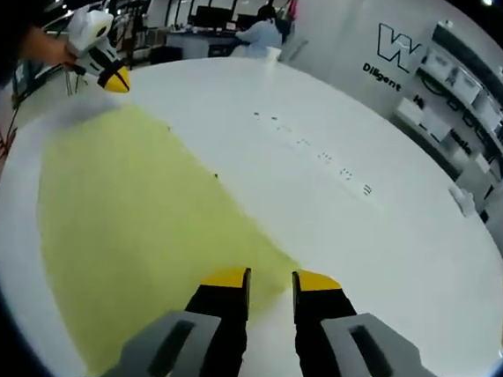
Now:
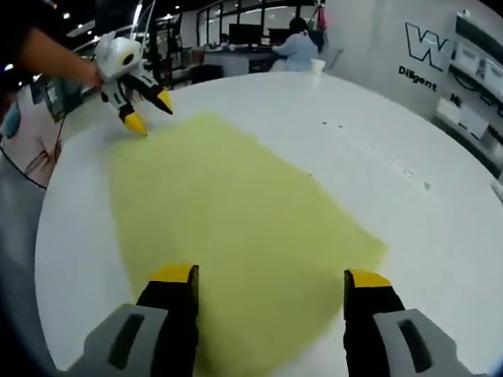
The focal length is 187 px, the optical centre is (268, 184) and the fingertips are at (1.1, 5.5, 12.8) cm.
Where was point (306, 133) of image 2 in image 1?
[232, 125]
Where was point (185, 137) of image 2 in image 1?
[110, 129]
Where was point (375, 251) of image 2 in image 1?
[274, 261]
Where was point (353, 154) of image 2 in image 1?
[283, 150]
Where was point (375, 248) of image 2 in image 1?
[275, 258]
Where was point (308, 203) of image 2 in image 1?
[206, 208]
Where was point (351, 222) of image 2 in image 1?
[255, 230]
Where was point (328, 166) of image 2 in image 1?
[244, 165]
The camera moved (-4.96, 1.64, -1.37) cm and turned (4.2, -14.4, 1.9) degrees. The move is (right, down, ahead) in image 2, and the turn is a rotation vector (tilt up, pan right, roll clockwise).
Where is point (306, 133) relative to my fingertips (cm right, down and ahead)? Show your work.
In image 1: (232, 125)
Lens distortion: too large to triangulate
Depth by eye ≈ 30.7 cm
Right of the camera ≈ 6.5 cm
Down from the camera ≈ -8.7 cm
Offset = (right, down, depth) - fingertips = (6.5, -8.7, 30.7) - (1.1, 5.5, 12.8) = (5.4, -14.2, 17.9) cm
If I closed now, would that point be between the fingertips? no
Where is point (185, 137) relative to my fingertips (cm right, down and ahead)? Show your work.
In image 1: (110, 129)
Lens distortion: too large to triangulate
Depth by eye ≈ 27.2 cm
Right of the camera ≈ -13.2 cm
Down from the camera ≈ -7.4 cm
Offset = (right, down, depth) - fingertips = (-13.2, -7.4, 27.2) - (1.1, 5.5, 12.8) = (-14.3, -12.9, 14.4) cm
If I closed now, would that point be between the fingertips? no
